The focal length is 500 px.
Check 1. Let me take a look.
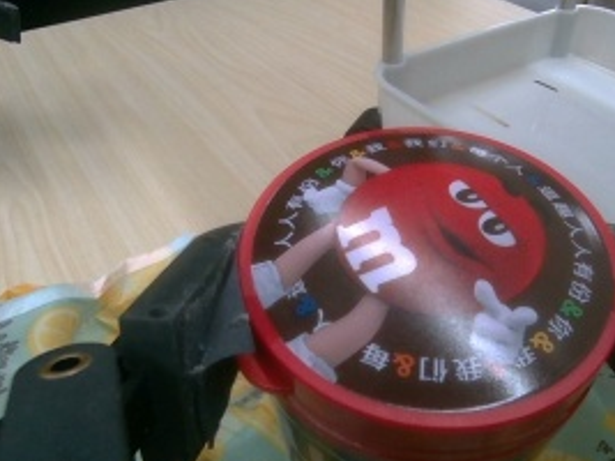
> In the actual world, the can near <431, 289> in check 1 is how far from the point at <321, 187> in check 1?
about 29 millimeters
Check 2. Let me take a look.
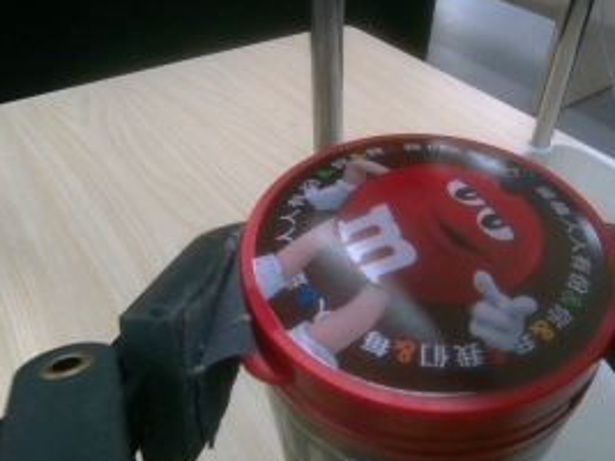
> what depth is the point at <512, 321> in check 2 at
about 68 millimeters
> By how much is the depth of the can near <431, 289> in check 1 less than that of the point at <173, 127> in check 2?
402 millimeters
